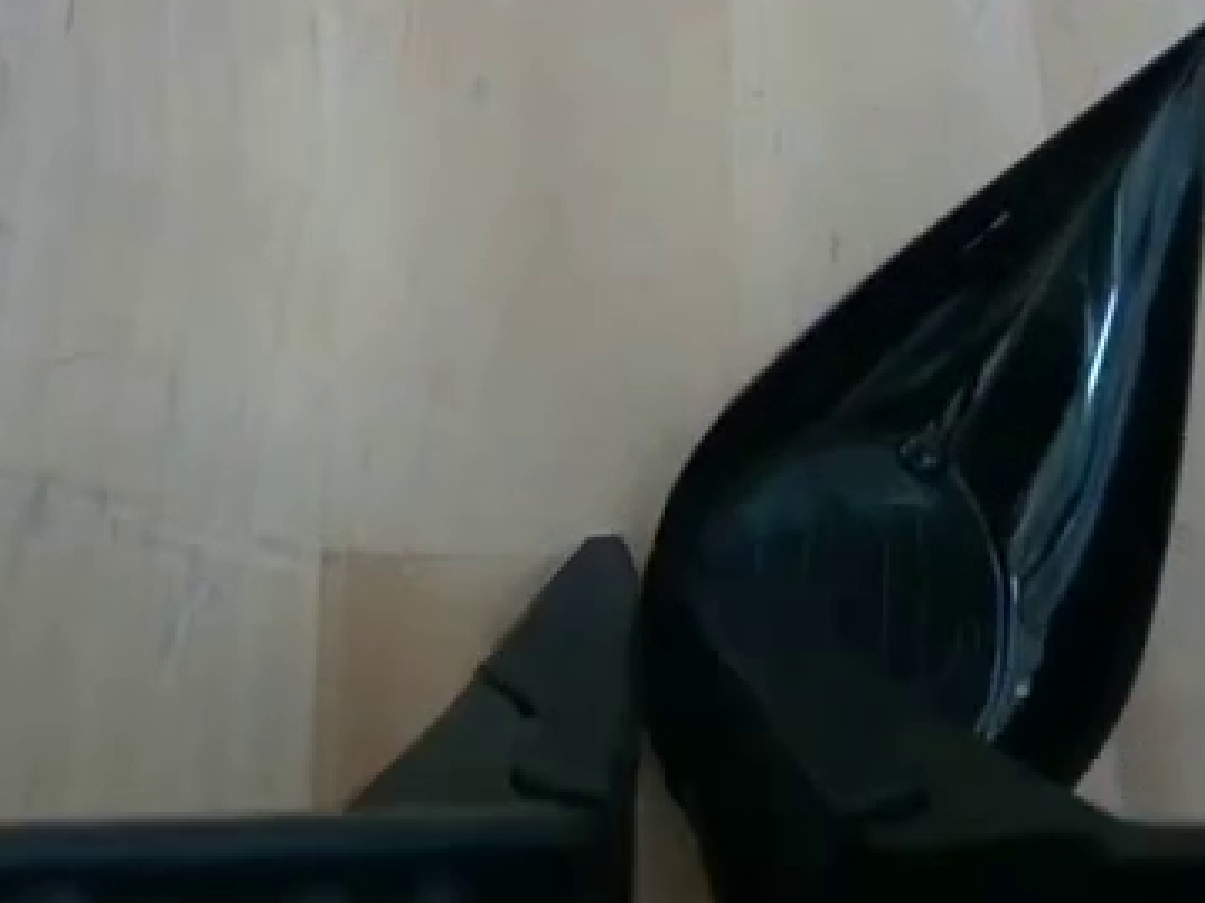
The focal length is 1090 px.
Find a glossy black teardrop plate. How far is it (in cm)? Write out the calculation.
Location: (911, 542)
Endpoints: (738, 396), (1178, 445)
Size in pixels = √((1178 − 738)² + (445 − 396)²) = 443 px
Physical size ≈ 4.6 cm
Depth = focal length × physical size ÷ size in pixels = 1090 × 4.6 ÷ 443 = 11.3 cm
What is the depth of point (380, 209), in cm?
11.5
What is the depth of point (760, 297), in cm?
12.3
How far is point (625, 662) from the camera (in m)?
0.080
